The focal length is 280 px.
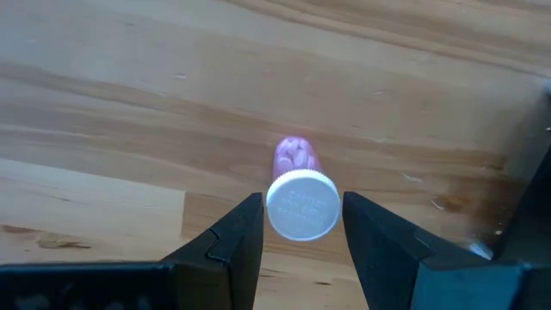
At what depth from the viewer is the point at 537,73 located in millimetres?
148

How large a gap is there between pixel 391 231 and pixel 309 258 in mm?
121

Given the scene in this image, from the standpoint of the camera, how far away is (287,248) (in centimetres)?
17.9

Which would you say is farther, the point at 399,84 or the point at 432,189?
the point at 432,189

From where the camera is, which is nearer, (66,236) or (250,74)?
(250,74)

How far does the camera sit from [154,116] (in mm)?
151

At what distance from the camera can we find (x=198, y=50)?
141 mm

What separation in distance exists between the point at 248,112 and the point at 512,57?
142 mm

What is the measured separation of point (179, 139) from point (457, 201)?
0.559 ft

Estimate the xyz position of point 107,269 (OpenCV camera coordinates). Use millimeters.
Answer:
(-22, 14, 34)

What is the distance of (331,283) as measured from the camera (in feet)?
0.621

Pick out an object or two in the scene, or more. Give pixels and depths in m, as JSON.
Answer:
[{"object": "pink bottle", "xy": [300, 196], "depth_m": 0.096}]

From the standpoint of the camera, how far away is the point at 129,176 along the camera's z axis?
0.530 feet

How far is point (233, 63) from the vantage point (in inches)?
5.64

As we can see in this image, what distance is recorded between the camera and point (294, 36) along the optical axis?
0.459 feet

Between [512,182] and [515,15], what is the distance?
9.4cm

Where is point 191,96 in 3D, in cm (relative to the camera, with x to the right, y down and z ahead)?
(-4.8, -3.1, 14.8)
